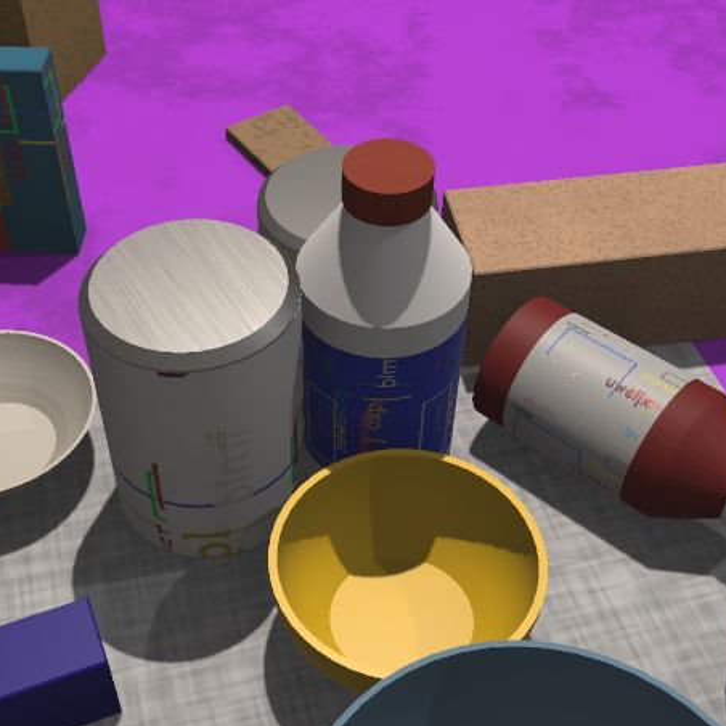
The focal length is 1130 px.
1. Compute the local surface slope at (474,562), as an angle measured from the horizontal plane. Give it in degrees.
approx. 50 degrees
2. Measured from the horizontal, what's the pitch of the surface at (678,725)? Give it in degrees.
approx. 86 degrees
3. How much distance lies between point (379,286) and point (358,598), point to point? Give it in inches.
approx. 4.7 inches
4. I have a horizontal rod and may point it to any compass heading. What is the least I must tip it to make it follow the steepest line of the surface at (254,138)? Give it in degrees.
approx. 1 degree
